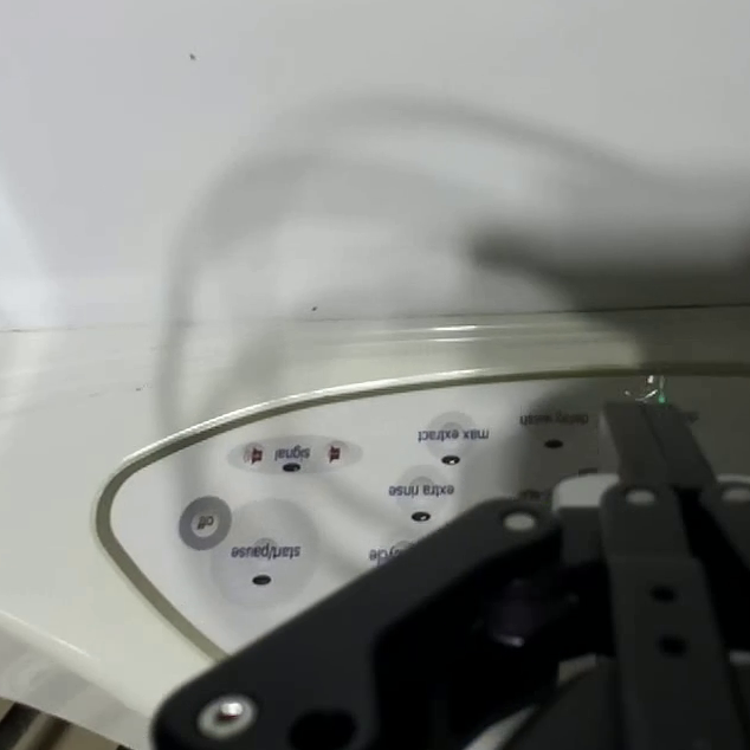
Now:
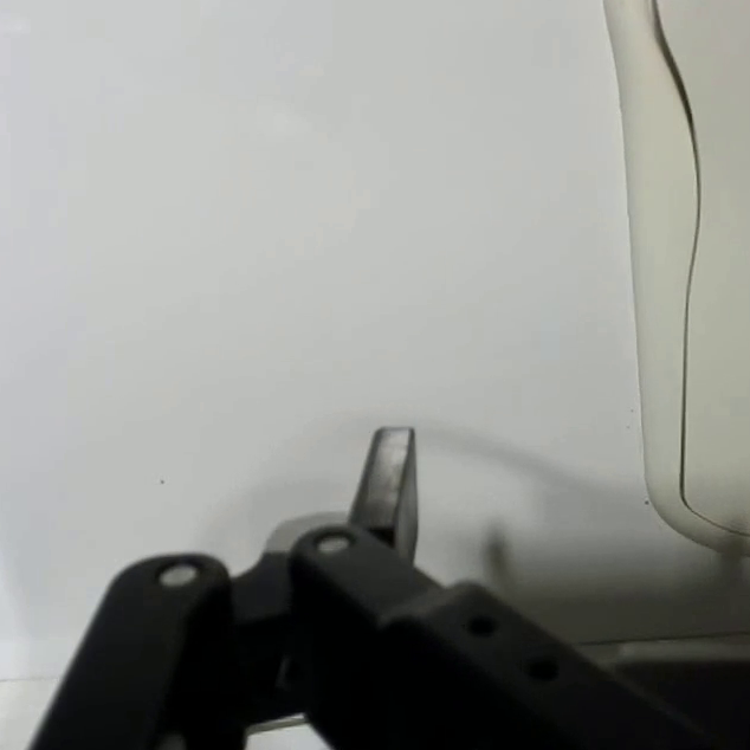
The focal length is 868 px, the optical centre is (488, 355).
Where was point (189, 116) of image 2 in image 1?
out of view
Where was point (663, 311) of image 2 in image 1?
out of view
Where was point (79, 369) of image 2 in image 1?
out of view
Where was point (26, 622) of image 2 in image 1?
[46, 259]
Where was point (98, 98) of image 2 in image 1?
out of view
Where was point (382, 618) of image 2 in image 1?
on the gripper
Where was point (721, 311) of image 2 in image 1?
out of view
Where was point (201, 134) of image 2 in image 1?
out of view
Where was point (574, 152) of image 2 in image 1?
out of view
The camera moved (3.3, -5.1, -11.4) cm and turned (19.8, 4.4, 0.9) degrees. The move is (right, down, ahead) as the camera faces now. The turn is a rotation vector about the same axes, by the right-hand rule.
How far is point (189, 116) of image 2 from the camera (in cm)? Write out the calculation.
Same point in image 1: out of view, so can't triangulate
Depth by eye ≈ 33.7 cm
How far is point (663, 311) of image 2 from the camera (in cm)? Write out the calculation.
Same point in image 1: out of view, so can't triangulate
Depth by eye ≈ 36.5 cm
